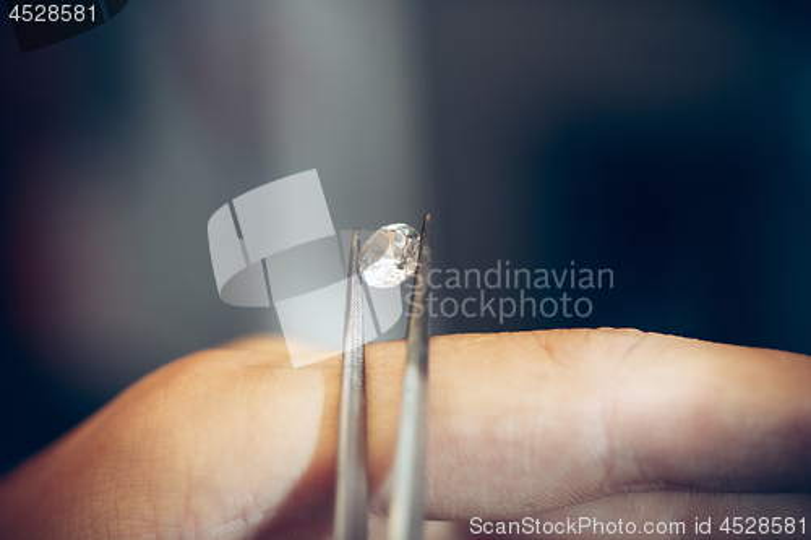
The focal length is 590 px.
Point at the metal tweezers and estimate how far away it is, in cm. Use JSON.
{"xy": [407, 422], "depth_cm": 5.4}
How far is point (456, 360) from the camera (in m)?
0.072
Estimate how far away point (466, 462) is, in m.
0.066
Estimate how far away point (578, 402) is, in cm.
6.5
